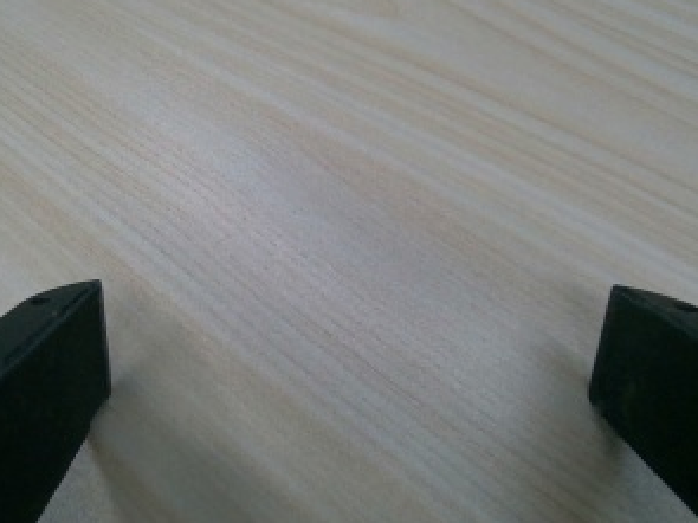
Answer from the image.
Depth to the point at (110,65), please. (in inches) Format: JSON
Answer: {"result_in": 5.2}
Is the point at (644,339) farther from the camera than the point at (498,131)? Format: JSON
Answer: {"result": false}
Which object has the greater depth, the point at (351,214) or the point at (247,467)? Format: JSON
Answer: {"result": "point at (351,214)"}
